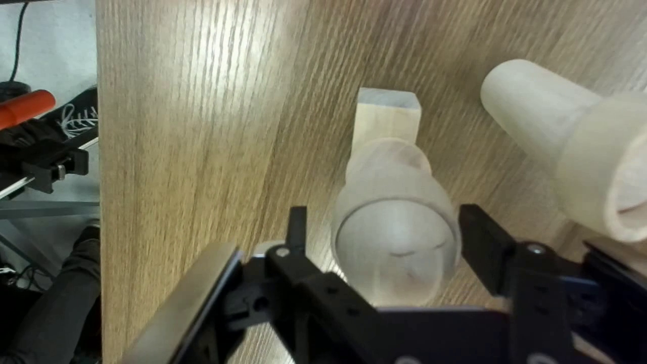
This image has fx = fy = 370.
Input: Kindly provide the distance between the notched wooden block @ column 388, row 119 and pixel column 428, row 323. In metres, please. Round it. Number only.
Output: 0.11
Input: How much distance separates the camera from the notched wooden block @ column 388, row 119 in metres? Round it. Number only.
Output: 0.17
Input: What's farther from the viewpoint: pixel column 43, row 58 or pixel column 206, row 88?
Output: pixel column 43, row 58
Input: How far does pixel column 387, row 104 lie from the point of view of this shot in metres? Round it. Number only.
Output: 0.18
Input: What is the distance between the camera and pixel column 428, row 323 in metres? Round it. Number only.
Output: 0.09
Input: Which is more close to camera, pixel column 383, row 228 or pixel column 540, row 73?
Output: pixel column 383, row 228
